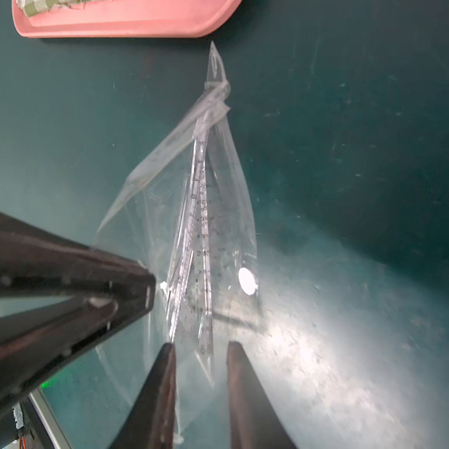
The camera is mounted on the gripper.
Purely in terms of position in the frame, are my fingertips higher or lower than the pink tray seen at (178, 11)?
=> In the frame, the fingertips appear lower than the pink tray seen at (178, 11).
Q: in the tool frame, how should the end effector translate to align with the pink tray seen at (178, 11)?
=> The offset is 0.012 m to the left and 0.121 m up.
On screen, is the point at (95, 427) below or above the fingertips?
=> In the frame, the point at (95, 427) is below the fingertips.
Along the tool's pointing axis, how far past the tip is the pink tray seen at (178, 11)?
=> I'd say 0.151 m.
